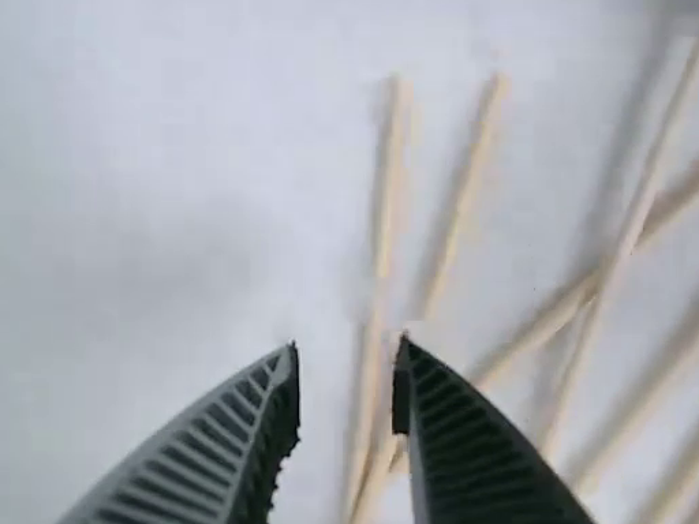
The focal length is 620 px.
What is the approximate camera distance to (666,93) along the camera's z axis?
0.200 metres

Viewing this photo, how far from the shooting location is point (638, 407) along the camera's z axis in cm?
20.1

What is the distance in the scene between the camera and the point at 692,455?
19.9cm

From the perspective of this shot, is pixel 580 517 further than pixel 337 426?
No

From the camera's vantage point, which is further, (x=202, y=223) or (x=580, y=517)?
(x=202, y=223)

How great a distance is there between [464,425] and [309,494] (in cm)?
13.6

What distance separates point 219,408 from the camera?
0.358 feet

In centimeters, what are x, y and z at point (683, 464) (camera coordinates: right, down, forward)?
(10.6, 6.4, 19.9)

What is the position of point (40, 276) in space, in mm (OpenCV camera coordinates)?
(-122, 6, 242)

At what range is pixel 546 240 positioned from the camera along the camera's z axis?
20.6cm

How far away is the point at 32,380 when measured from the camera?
0.242m

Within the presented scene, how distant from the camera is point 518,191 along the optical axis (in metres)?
0.208

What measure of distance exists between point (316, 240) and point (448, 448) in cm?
13.0

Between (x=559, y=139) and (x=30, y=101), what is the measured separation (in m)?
0.202

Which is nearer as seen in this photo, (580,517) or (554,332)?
(580,517)

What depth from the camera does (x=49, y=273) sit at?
9.49 inches

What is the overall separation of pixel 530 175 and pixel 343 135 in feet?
0.216

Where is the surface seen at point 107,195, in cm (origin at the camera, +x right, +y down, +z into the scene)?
(-9.4, -2.6, 23.7)

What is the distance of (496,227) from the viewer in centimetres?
20.9

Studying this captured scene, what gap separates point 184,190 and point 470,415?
158 mm

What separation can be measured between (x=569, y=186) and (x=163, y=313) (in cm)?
15.2
